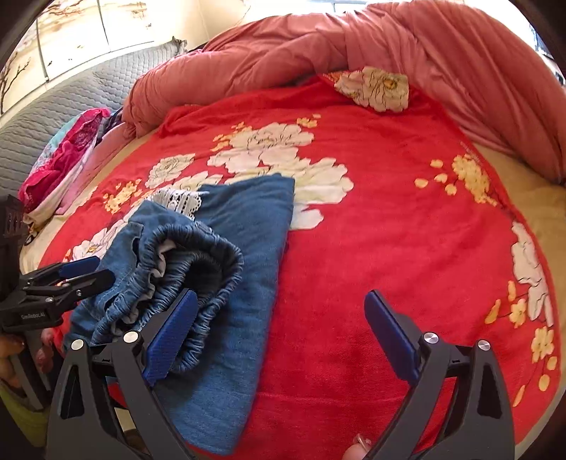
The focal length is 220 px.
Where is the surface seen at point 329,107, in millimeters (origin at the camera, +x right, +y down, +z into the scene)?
(104, -266, 396)

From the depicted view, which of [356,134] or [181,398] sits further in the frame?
[356,134]

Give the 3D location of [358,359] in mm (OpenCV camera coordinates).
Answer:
(44, 72, 103)

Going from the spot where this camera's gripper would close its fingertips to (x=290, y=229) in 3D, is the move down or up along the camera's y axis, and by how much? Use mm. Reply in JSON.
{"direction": "up", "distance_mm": 40}

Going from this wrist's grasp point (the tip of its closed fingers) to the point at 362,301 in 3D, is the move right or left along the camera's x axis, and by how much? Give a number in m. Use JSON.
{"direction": "right", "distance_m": 0.051}

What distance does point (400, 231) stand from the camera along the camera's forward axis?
166 millimetres

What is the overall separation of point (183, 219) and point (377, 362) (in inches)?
6.74

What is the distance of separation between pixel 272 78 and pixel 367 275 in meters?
0.526

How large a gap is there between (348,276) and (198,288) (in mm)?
103

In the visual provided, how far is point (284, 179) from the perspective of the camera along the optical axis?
8.11 inches

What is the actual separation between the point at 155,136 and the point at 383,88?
0.644 metres

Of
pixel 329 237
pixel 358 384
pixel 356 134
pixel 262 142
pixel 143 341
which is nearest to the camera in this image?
pixel 143 341

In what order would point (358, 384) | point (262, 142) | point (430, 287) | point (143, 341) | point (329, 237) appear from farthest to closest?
point (262, 142), point (329, 237), point (430, 287), point (358, 384), point (143, 341)

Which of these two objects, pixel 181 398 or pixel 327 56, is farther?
pixel 327 56

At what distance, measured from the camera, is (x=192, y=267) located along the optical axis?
13.5cm

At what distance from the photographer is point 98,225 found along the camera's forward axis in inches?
11.61

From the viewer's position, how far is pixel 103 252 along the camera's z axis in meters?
0.230

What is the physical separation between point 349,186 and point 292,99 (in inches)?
13.01

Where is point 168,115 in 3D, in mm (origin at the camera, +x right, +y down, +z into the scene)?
(-360, -379, 558)

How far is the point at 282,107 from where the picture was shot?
43.8cm

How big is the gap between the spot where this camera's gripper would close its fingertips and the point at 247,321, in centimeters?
2.8

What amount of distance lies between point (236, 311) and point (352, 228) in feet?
0.383

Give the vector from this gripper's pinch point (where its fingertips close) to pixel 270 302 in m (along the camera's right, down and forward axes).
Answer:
(-0.008, 0.007, 0.003)

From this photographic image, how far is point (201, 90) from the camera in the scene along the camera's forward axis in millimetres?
510

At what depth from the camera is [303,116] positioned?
15.20 inches

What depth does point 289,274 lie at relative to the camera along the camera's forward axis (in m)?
0.159
